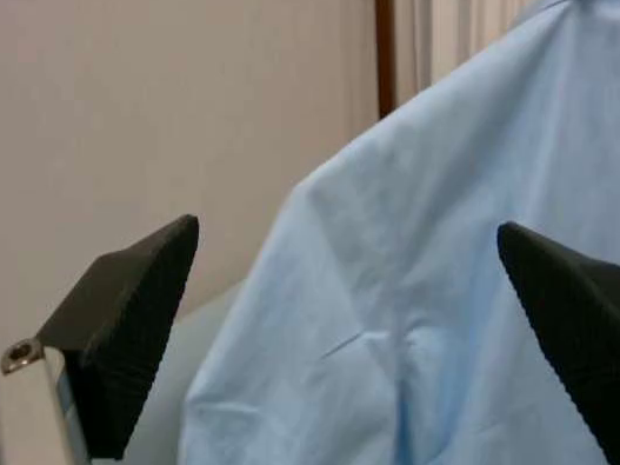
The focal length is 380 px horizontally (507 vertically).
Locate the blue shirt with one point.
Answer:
(414, 325)

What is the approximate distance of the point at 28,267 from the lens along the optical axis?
0.52 meters

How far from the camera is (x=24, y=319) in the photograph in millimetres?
514

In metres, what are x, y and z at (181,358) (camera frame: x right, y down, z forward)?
(-0.201, 0.148, 0.595)

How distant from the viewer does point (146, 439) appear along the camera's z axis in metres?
0.53

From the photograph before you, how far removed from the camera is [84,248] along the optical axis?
0.57 m

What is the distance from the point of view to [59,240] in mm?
543

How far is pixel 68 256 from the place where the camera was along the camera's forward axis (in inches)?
21.82

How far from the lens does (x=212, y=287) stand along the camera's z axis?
75.8 centimetres

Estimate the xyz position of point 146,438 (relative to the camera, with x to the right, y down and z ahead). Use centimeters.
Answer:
(-22.7, 21.4, 52.7)

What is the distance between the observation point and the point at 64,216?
54.8 cm
